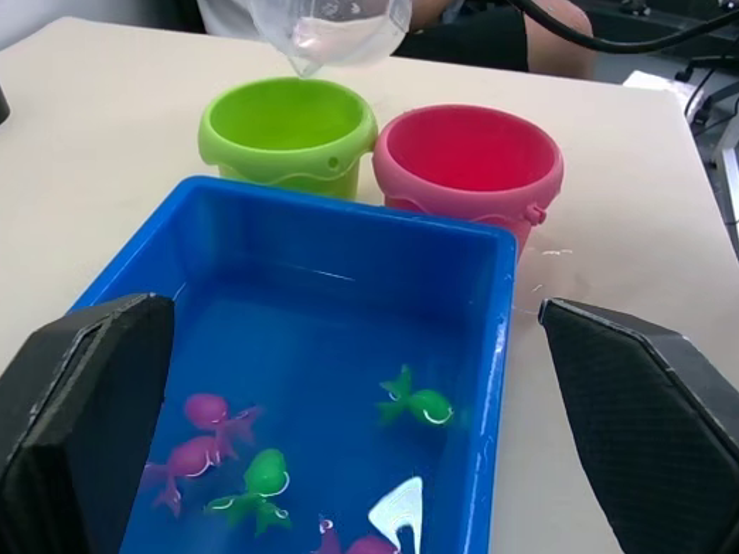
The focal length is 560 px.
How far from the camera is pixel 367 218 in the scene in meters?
0.308

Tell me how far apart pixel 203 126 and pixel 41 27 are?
0.591m

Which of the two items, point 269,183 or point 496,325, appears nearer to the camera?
point 496,325

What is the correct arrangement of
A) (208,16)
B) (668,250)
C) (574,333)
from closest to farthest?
(574,333) → (668,250) → (208,16)

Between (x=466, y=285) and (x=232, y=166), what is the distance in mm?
155

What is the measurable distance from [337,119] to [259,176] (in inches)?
4.00

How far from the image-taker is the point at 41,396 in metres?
0.061

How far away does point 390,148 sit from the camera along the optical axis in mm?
355

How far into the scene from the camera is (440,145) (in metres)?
0.392

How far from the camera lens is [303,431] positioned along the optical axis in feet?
0.896

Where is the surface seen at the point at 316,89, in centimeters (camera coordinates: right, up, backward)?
(-4.0, 13.8, -41.2)

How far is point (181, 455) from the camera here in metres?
0.258

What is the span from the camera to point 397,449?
0.268m

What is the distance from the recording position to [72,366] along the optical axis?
6.6 cm

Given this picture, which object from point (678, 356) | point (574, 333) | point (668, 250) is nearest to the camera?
point (678, 356)

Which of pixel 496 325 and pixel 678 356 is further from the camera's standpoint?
pixel 496 325

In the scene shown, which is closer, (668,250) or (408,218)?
(408,218)

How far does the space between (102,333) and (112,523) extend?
25mm

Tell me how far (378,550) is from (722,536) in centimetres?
18.7

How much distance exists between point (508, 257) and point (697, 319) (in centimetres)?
17.6

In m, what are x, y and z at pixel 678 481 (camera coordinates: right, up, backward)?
(0.037, -0.024, -0.067)

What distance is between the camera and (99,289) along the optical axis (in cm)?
24.8

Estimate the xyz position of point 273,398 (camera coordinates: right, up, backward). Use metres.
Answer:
(-0.050, -0.063, -0.288)
